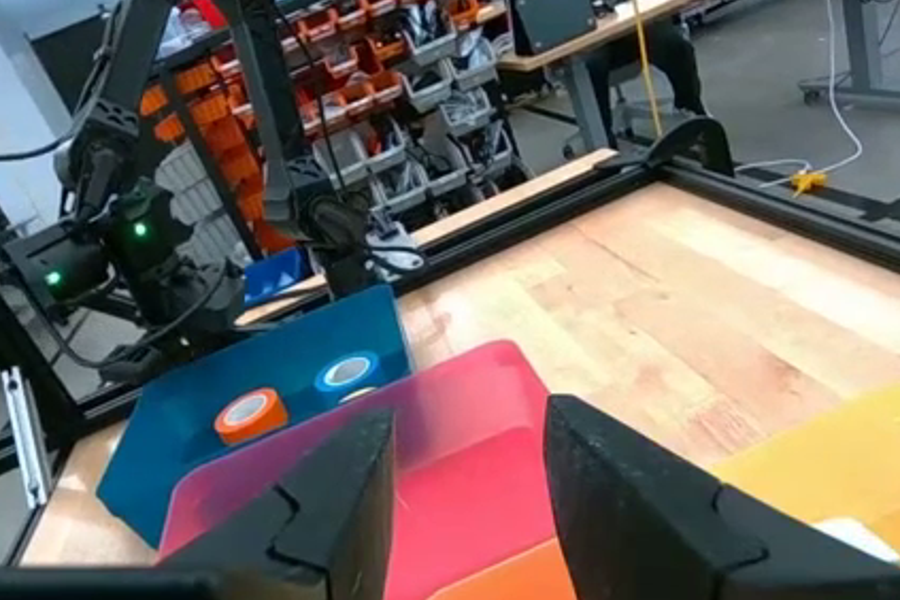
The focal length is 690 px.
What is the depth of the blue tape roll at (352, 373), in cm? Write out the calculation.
Real span ≈ 5.9 cm
Edge pixels: (316, 388), (379, 364)
Span in the image = √((379 − 316)² + (388 − 364)²) = 67 px
Depth = focal length × real span / span in the image = 690 × 5.9 / 67 = 60.8 cm
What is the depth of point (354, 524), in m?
0.067
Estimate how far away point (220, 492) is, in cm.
47.5
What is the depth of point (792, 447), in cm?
30.5
